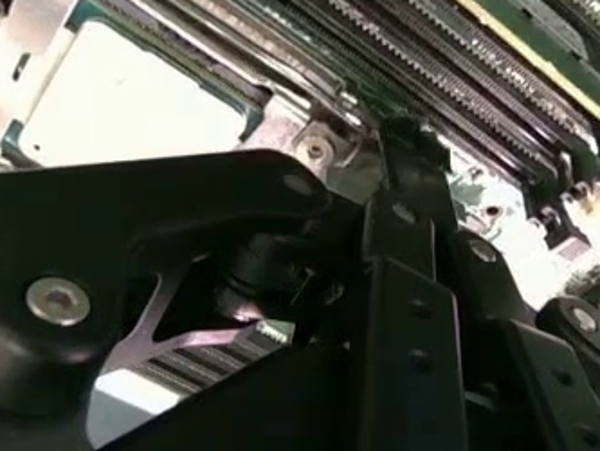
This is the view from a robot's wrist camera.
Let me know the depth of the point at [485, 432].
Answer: 0.089 meters.
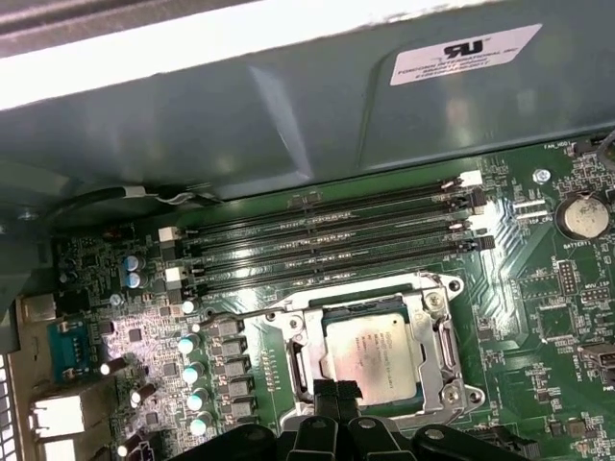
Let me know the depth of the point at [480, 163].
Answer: 0.191 meters.
